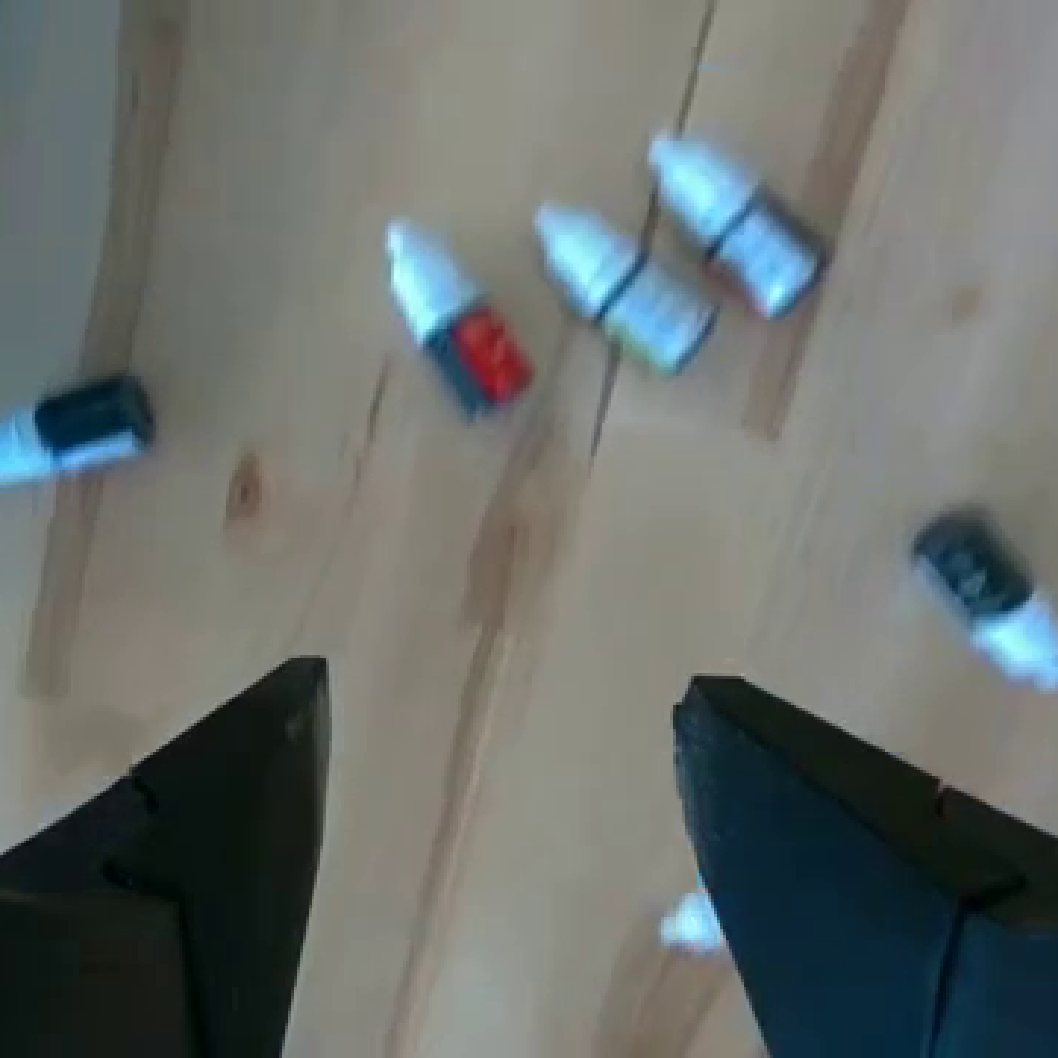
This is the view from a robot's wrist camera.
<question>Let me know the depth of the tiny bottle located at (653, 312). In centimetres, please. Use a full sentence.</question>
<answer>The tiny bottle located at (653, 312) lies at roughly 21.6 centimetres from the camera.</answer>
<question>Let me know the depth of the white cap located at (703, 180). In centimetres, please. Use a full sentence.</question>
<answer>The white cap located at (703, 180) lies at roughly 21.4 centimetres from the camera.</answer>
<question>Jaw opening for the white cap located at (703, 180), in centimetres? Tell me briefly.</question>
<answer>The white cap located at (703, 180) measures 1.7 centimetres across.</answer>
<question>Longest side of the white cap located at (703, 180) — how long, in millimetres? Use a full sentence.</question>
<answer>The longest visible dimension of the white cap located at (703, 180) is 25 millimetres.</answer>
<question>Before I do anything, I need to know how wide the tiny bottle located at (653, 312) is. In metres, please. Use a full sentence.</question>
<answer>The real width of the tiny bottle located at (653, 312) is roughly 0.019 metres.</answer>
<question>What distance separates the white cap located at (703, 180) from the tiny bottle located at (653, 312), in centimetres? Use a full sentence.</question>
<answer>In the real scene, the white cap located at (703, 180) and the tiny bottle located at (653, 312) are separated by 3.2 centimetres, point to point.</answer>
